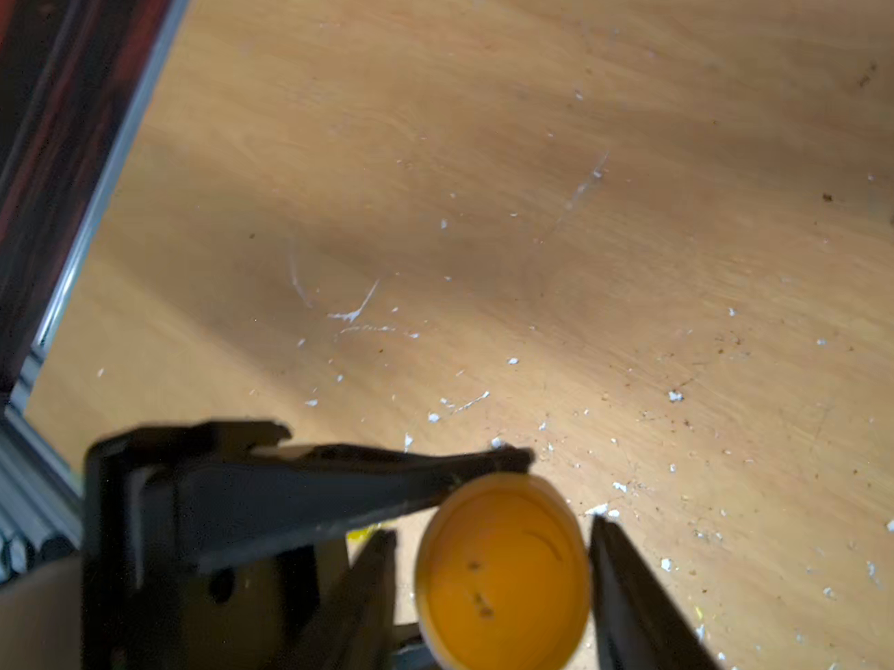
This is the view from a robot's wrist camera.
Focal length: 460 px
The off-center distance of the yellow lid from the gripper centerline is 0.3 cm to the right.
